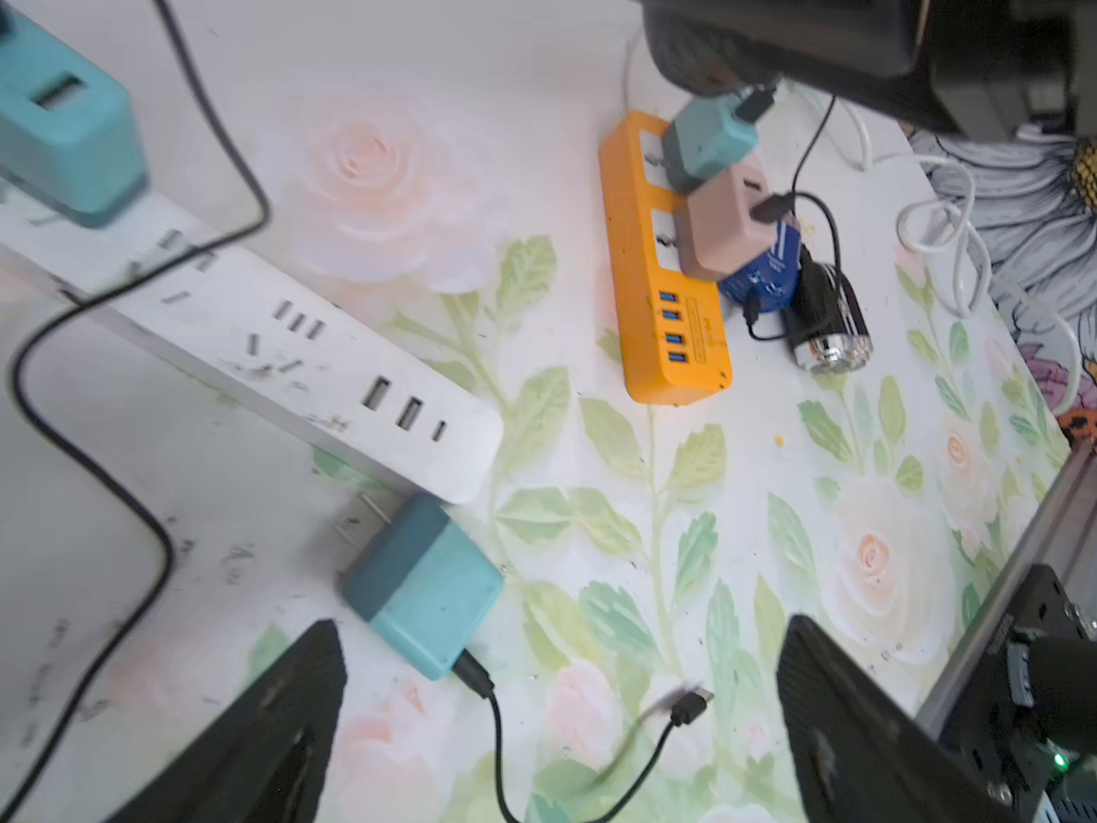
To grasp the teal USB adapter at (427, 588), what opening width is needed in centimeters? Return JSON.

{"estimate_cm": 4.8}

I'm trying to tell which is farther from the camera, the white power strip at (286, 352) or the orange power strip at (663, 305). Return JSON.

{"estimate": "orange power strip"}

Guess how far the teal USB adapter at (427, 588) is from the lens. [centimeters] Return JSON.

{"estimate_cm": 18.7}

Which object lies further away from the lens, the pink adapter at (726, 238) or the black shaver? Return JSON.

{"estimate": "black shaver"}

